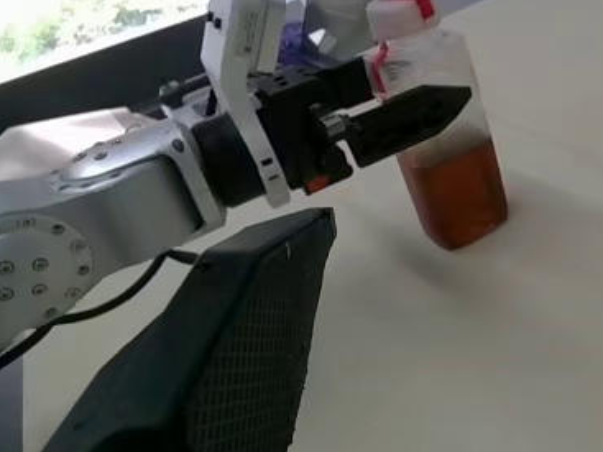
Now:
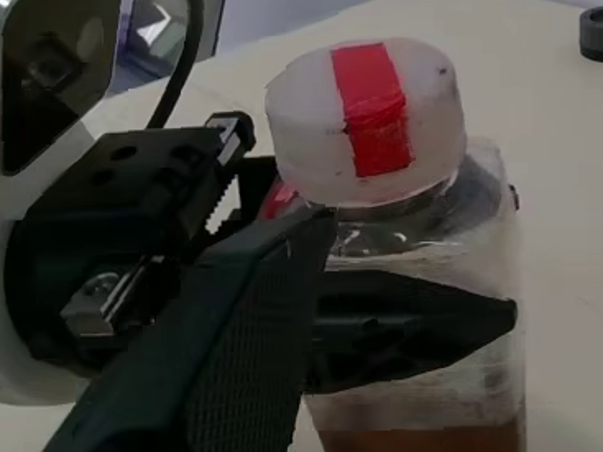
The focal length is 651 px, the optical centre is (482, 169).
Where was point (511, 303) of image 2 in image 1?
moved
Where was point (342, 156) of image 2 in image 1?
moved
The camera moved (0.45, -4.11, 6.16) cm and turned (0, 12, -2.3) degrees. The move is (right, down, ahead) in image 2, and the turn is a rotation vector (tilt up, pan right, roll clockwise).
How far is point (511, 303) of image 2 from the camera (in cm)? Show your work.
Match in image 1: it moved, so can't triangulate
Estimated depth ~ 15.2 cm
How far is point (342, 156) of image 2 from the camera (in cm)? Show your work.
Match in image 1: it moved, so can't triangulate
Estimated depth ~ 13.0 cm
